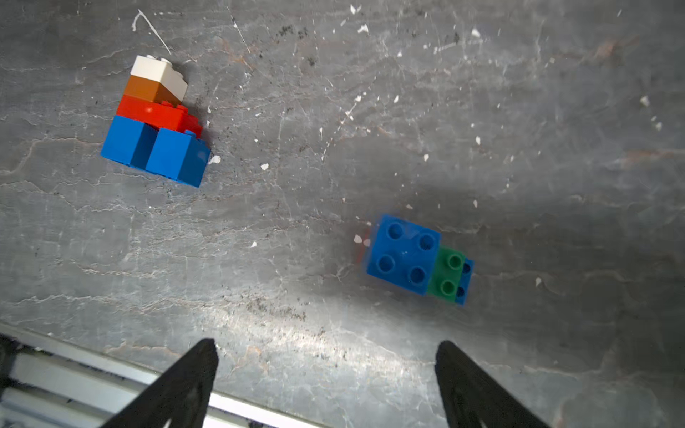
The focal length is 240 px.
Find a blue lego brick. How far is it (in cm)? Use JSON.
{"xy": [179, 156], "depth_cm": 21.1}
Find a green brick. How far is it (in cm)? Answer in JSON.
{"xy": [443, 286], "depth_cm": 15.5}
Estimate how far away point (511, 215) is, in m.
0.215
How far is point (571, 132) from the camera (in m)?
0.221
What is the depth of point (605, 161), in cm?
21.6
